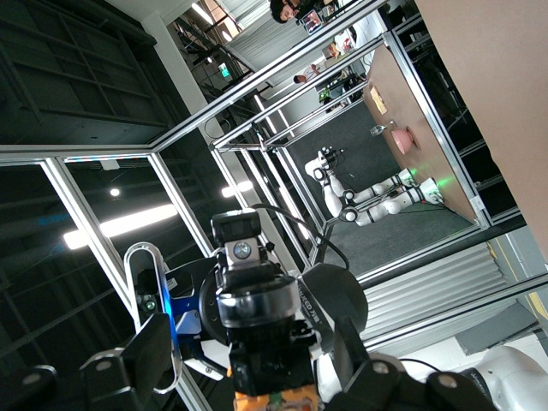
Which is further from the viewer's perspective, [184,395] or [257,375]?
[184,395]

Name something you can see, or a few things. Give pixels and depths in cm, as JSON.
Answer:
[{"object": "switch", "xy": [270, 364], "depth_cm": 17.5}]

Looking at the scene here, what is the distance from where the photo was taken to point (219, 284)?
0.694 feet

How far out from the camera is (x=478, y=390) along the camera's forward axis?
0.098 metres

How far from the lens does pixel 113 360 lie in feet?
0.370

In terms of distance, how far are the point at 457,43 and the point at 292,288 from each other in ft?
3.667

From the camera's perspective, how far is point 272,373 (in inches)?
6.87

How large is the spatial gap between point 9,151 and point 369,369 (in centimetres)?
103.2

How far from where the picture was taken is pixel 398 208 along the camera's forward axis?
265.0 centimetres

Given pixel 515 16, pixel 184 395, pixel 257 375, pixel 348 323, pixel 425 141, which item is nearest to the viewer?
pixel 348 323

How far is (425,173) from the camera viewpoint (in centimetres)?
266.4

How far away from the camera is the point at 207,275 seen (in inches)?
11.16

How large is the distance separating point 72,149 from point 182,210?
1.681ft

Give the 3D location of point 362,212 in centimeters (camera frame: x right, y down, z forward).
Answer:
(72.6, 5.0, 278.7)

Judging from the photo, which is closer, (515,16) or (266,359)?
(266,359)

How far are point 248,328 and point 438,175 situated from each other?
7.597ft

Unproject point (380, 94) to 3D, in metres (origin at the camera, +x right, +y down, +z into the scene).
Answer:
(0.879, -0.945, 2.778)

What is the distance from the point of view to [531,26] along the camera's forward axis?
664 millimetres
